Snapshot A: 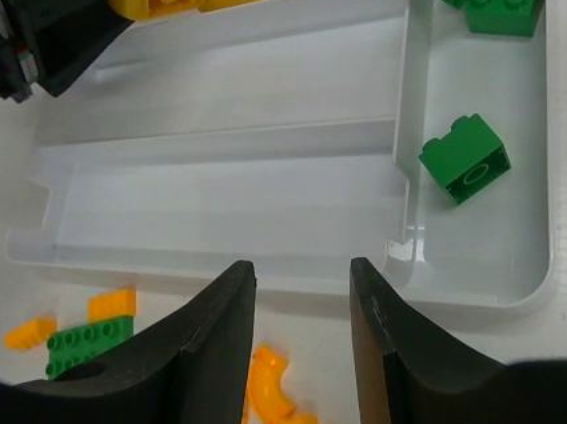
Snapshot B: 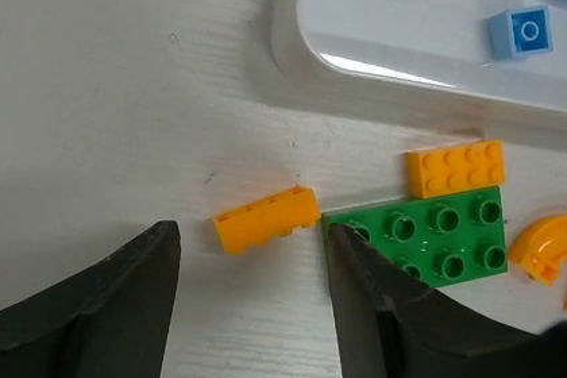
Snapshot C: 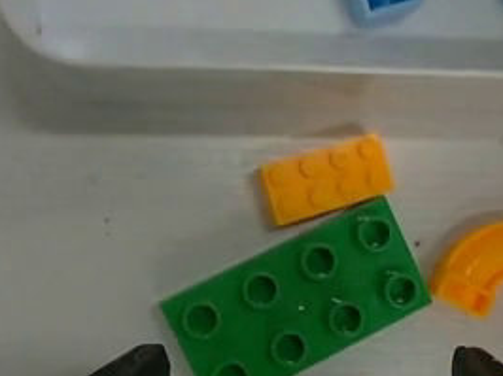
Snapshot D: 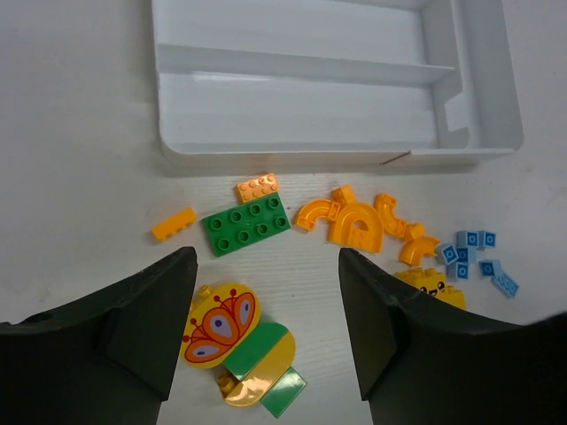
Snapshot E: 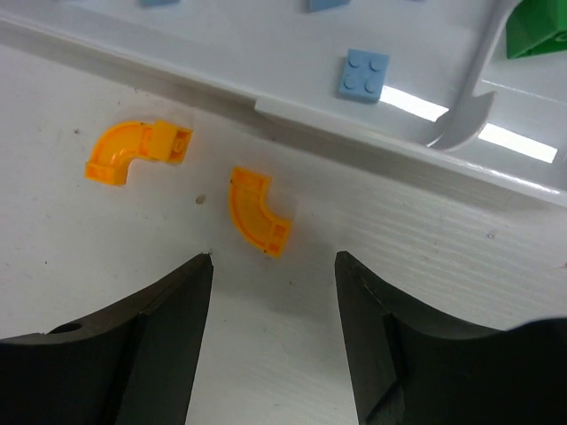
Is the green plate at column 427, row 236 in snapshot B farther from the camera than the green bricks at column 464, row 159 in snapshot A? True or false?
false
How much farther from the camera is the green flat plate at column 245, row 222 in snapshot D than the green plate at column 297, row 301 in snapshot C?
0.081 metres
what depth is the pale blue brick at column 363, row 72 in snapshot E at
0.132 metres
